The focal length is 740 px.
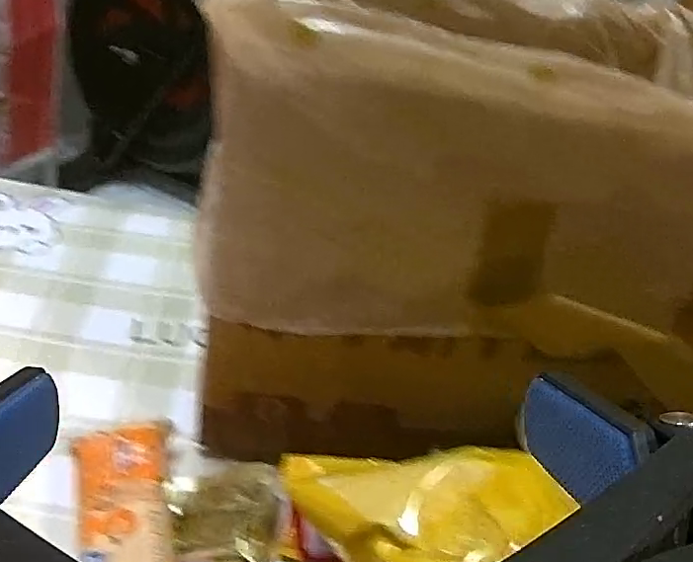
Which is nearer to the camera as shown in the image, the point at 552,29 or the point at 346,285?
the point at 346,285

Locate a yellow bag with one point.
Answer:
(425, 508)

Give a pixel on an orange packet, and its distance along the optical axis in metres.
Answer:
[121, 498], 0.312 metres

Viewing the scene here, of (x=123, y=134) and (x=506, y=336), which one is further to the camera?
(x=123, y=134)

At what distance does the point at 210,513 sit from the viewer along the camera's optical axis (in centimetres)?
33.8

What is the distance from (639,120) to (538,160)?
0.145ft

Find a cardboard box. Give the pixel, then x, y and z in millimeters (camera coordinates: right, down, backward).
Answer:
(514, 187), at (67, -36, -285)

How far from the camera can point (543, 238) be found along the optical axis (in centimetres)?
30.1

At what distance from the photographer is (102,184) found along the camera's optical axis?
1.51m

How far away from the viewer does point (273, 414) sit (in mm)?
360

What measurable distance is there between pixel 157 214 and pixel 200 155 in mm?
898

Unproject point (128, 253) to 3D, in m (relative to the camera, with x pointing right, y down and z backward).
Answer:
(-0.156, -0.018, -0.512)

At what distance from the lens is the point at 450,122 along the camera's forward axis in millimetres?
268

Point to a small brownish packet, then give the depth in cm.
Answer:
[227, 522], 33.1 cm

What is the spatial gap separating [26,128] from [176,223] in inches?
28.47

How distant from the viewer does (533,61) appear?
0.843 feet

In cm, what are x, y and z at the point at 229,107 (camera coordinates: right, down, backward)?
(-4.3, -6.4, -26.7)

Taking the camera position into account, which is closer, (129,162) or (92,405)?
(92,405)

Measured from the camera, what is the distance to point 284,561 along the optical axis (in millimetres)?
321

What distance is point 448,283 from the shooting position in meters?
0.31

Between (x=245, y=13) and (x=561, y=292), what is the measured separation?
17.9 centimetres
